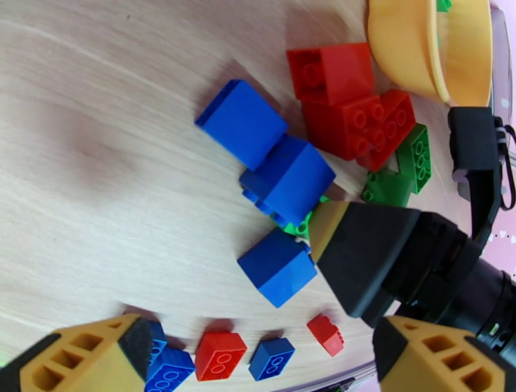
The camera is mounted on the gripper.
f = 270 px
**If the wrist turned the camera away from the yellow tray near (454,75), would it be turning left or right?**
left

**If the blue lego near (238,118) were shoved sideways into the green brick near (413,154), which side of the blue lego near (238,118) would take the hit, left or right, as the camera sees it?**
right

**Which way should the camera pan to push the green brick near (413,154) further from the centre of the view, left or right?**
left

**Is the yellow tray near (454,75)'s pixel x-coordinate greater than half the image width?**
yes

